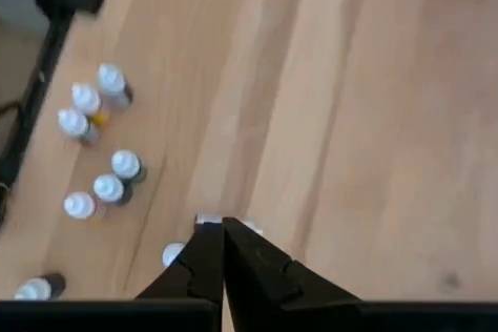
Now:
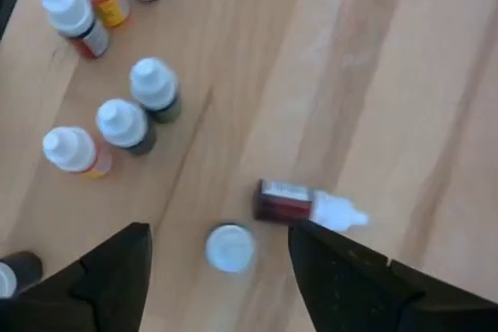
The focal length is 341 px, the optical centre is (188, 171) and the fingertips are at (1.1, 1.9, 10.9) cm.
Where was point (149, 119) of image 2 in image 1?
[124, 185]
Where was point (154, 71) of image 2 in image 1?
[124, 159]
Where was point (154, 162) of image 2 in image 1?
[132, 208]
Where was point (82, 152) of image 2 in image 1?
[87, 207]
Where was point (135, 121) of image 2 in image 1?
[116, 187]
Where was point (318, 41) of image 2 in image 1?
[230, 120]
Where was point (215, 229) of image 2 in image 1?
[167, 246]
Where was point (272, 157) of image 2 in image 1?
[205, 198]
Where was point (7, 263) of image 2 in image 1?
[45, 278]
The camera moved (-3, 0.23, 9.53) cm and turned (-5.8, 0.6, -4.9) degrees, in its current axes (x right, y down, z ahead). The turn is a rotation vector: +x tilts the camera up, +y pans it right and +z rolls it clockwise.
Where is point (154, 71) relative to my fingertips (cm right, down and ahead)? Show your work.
Same point in image 1: (124, 159)
Lens distortion: small
With the camera's turn undone = (124, 159) rotated by (5.8, -0.6, 4.9) degrees = (122, 119)
Parallax in y = 119 - 71 = 48 px
Pixels from centre = 119 - 171 = -52 px
Depth = (focal length * move down - pixels from centre * move ahead) / parallax = (341 * 0.23 - (-52) * 9.53) / 48 = (78.43 - (-495.56)) / 48 = 573.99 / 48 = 12.0 cm
Right of the camera = (x - centre x) * depth / focal length = (154 - 188) * 12.0 / 341 = -1.2 cm
Down from the camera = (y - centre y) * depth / focal length = (71 - 171) * 12.0 / 341 = -3.5 cm
Offset = (right, down, depth) - fingertips = (-1.2, -3.5, 12.0) - (1.1, 1.9, 10.9) = (-2.3, -5.4, 1.1) cm
Between the fingers? no
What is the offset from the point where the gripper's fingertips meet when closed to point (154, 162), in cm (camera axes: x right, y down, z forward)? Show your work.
Same point in image 1: (132, 208)
Lens distortion: small
With the camera's turn undone = (132, 208) rotated by (5.8, -0.6, 4.9) degrees = (127, 168)
Parallax in x = 127 - 154 = -27 px
Pixels from centre = 127 - 188 = -61 px
Depth = (focal length * move right - pixels from centre * move ahead) / parallax = (341 * (-3) - (-61) * 9.53) / (-27) = (-1023 - (-581.33)) / (-27) = -441.67 / (-27) = 16.4 cm
Right of the camera = (x - centre x) * depth / focal length = (154 - 188) * 16.4 / 341 = -1.6 cm
Down from the camera = (y - centre y) * depth / focal length = (162 - 171) * 16.4 / 341 = -0.4 cm
Offset = (right, down, depth) - fingertips = (-1.6, -0.4, 16.4) - (1.1, 1.9, 10.9) = (-2.7, -2.3, 5.5) cm
Between the fingers? no
